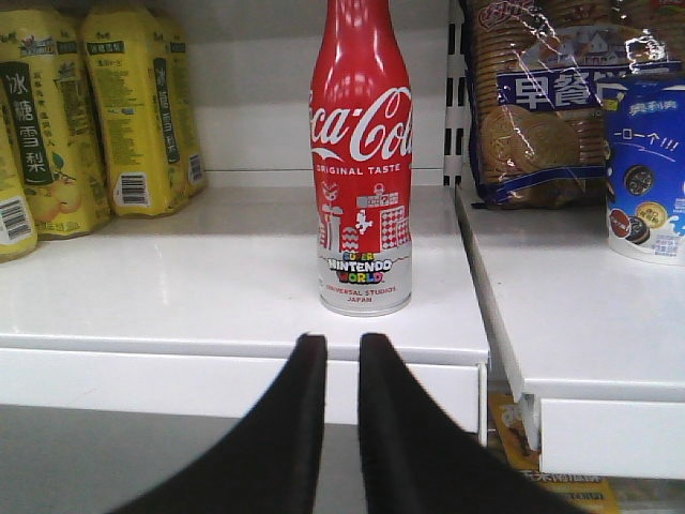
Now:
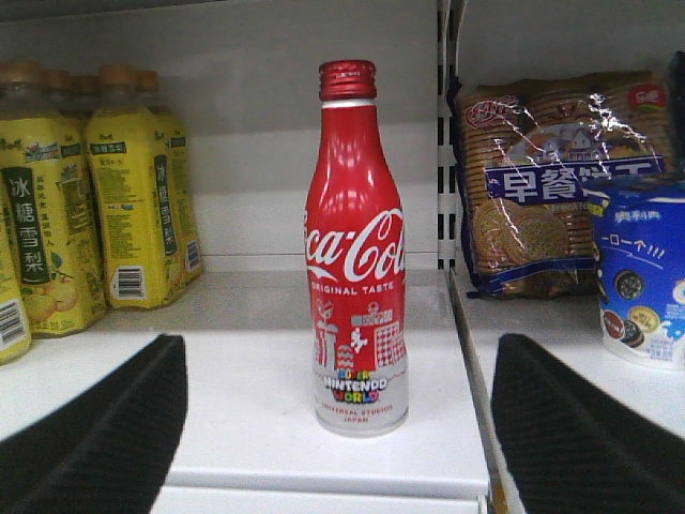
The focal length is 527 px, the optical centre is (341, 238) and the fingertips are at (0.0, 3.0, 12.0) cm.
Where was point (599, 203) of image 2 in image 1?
[614, 97]
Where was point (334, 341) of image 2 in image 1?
[339, 223]
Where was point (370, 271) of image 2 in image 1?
[377, 151]
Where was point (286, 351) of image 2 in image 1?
[290, 251]
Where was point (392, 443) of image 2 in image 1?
[394, 321]
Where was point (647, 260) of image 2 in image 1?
[659, 153]
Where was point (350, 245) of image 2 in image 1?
[356, 123]
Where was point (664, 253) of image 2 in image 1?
[677, 144]
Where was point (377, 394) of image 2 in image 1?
[381, 275]
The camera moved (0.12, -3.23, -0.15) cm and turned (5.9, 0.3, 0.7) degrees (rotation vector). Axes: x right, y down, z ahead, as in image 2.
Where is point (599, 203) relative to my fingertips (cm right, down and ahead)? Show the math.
In image 1: (614, 97)
Lens distortion: small
With the camera's turn undone = (614, 97) rotated by (-5.9, -0.3, -0.7) degrees = (603, 151)
Disparity in y = 151 - 203 = -52 px
Pixels from centre = 151 - 238 = -87 px
Depth = (focal length × move down - pixels from centre × move ahead) / disparity = (527 × (-3.23) - (-87) × (-0.15)) / (-52) = (-1702.21 - 13.05) / (-52) = -1715.26 / (-52) = 33.0 cm
Right of the camera = (x - centre x) × depth / focal length = (599 - 341) × 33.0 / 527 = 16.2 cm
Down from the camera = (y - centre y) × depth / focal length = (203 - 238) × 33.0 / 527 = -2.2 cm
From the fingertips = (right, down, depth) - fingertips = (16.2, -2.2, 33.0) - (0.0, 3.0, 12.0) = (16.2, -5.2, 21.0) cm
Between the fingers? no
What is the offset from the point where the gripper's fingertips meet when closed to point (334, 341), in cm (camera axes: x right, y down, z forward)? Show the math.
In image 1: (339, 223)
Lens distortion: small
With the camera's turn undone = (339, 223) rotated by (-5.9, -0.3, -0.7) degrees = (336, 277)
Disparity in y = 277 - 341 = -64 px
Pixels from centre = 277 - 238 = 39 px
Depth = (focal length × move down - pixels from centre × move ahead) / disparity = (527 × (-3.23) - 39 × (-0.15)) / (-64) = (-1702.21 - (-5.85)) / (-64) = -1696.36 / (-64) = 26.5 cm
Right of the camera = (x - centre x) × depth / focal length = (334 - 341) × 26.5 / 527 = -0.4 cm
Down from the camera = (y - centre y) × depth / focal length = (341 - 238) × 26.5 / 527 = 5.2 cm
From the fingertips = (right, down, depth) - fingertips = (-0.4, 5.2, 26.5) - (0.0, 3.0, 12.0) = (-0.4, 2.2, 14.5) cm
Between the fingers? no
